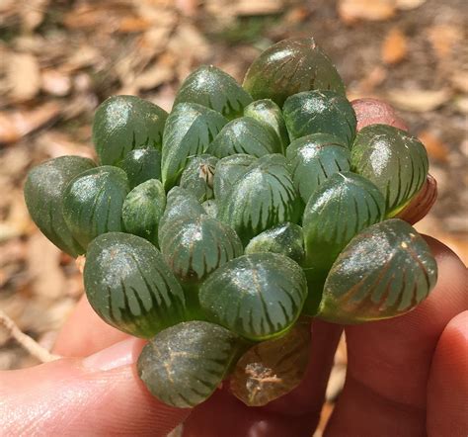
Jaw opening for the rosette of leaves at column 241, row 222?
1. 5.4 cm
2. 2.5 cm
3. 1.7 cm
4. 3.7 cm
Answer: 1
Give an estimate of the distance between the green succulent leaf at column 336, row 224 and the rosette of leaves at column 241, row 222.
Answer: 1.4 cm
